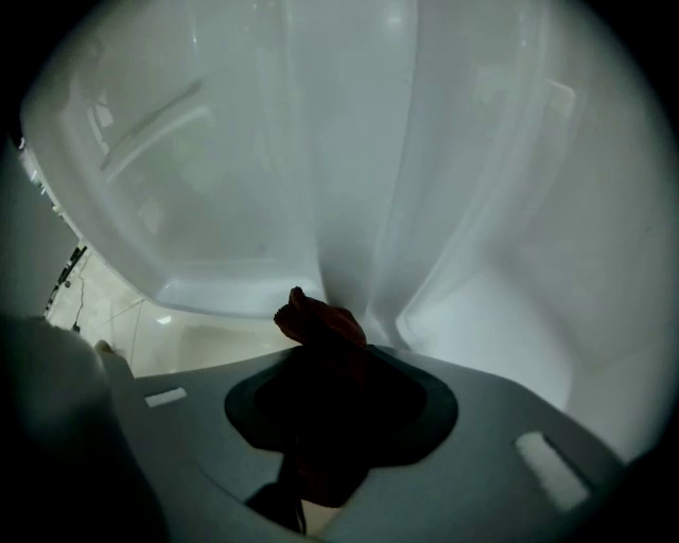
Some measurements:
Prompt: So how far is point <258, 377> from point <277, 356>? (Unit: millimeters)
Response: 21mm

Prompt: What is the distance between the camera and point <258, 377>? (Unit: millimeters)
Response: 62mm

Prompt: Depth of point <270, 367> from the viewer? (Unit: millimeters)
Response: 71mm

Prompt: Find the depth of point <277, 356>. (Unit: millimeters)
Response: 83mm

